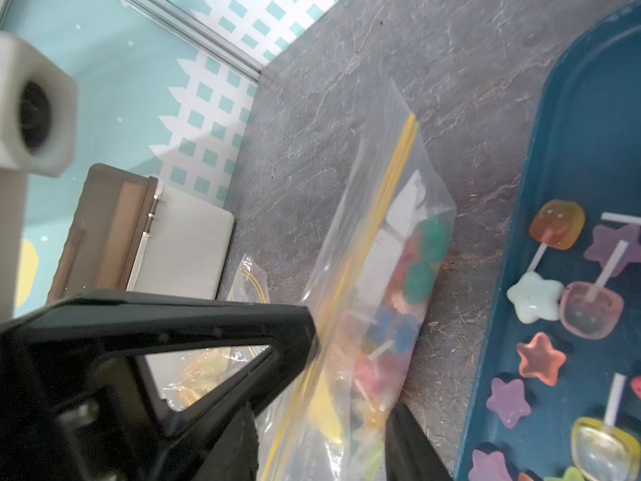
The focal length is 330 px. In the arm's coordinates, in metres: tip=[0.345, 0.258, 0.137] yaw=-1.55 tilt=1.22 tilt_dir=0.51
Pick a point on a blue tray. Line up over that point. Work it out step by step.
Blue tray: pixel (615, 93)
Spot straight below the gripper: (516, 442)
Error right in the image ≈ 0.091 m
Error up in the image ≈ 0.145 m
Image right, in the arm's axes = (cos(yaw), sin(yaw)) = (cos(-1.55), sin(-1.55)) = (0.021, -1.000)
Image up, in the arm's axes = (-sin(yaw), cos(yaw)) = (1.000, 0.021)
Move = error right × image right + error up × image up = 0.091 × (0.021, -1.000) + 0.145 × (1.000, 0.021) = (0.147, -0.088) m
New position = tip + move = (0.345, 0.258) + (0.147, -0.088) = (0.492, 0.170) m
Length of the move = √(0.147² + (-0.088)²) = 0.171 m
Already lined up (within 0.02 m)? 0.171 ≥ 0.02, so no
